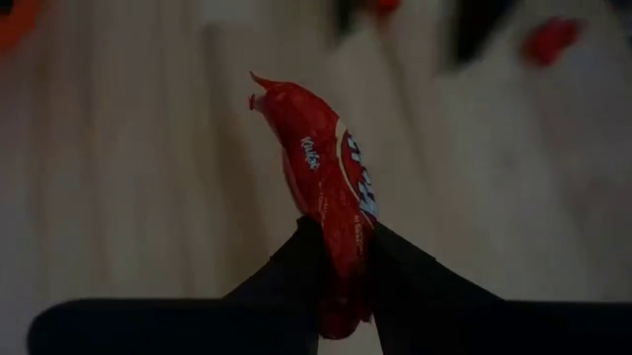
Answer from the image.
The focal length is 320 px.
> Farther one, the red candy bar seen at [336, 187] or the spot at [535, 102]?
spot at [535, 102]
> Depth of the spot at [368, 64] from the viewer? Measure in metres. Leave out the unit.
0.229
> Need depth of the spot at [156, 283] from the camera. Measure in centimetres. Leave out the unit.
15.5
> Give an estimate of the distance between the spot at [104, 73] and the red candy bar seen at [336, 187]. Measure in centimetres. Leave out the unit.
16.3
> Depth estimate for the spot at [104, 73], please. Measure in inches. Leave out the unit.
6.9
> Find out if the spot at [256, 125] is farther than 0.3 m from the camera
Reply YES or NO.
NO
